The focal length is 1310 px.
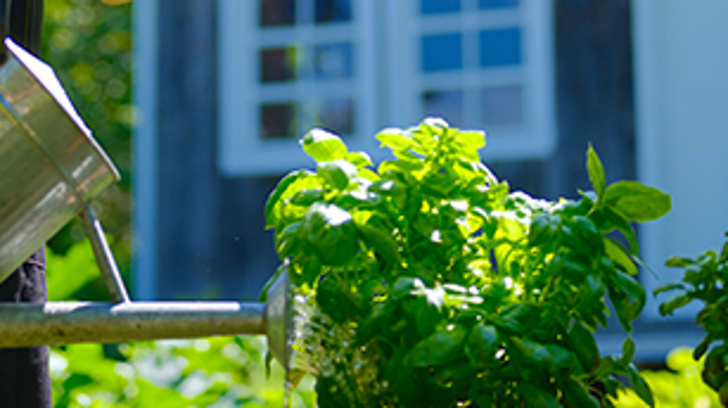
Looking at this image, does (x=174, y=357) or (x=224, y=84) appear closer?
(x=174, y=357)

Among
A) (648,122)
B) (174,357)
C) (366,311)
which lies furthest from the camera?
(648,122)

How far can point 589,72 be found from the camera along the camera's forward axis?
7534mm

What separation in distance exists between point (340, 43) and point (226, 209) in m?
1.24

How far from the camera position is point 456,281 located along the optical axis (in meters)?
1.31

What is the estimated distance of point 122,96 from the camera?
16246 millimetres

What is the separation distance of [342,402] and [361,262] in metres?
0.14

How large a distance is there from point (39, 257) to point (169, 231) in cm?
692

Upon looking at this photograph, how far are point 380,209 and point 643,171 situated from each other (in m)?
6.26

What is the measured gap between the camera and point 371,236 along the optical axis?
4.03 feet

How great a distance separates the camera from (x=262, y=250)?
8.09m

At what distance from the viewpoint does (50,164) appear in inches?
38.8

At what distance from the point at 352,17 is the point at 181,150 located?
1368 millimetres

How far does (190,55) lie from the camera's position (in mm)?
8328

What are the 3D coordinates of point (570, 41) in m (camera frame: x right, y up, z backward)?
(1.20, 0.94, -7.58)

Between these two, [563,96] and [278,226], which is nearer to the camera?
[278,226]

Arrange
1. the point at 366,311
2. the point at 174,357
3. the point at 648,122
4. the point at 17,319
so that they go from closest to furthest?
the point at 17,319 → the point at 366,311 → the point at 174,357 → the point at 648,122

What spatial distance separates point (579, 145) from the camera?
7534mm

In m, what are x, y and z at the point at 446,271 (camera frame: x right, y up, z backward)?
(0.08, -0.07, -1.31)

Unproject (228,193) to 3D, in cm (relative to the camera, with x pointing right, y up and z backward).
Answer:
(-83, 7, -809)

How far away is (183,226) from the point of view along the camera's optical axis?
818 cm

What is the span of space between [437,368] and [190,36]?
7.35 metres

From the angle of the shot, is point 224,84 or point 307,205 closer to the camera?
point 307,205
